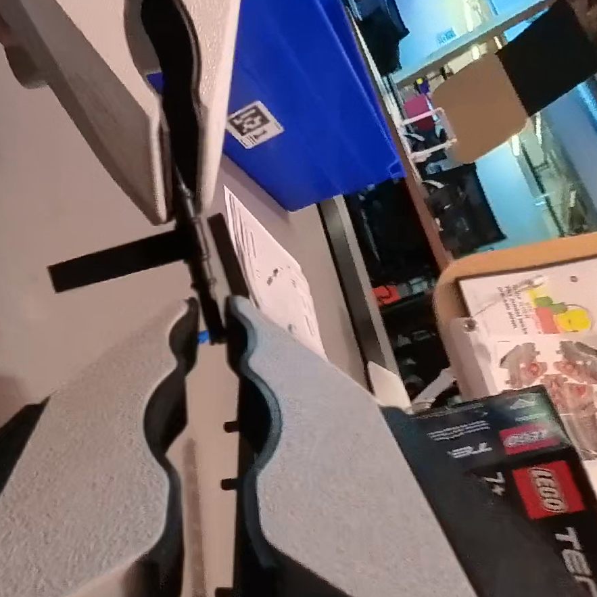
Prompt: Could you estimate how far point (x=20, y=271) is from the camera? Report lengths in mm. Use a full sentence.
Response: The depth of point (x=20, y=271) is 174mm.

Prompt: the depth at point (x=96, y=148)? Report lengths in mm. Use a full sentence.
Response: The depth of point (x=96, y=148) is 134mm.

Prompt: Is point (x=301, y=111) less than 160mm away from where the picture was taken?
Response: nope

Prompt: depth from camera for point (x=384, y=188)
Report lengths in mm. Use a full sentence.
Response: The image puts point (x=384, y=188) at a depth of 2223mm.

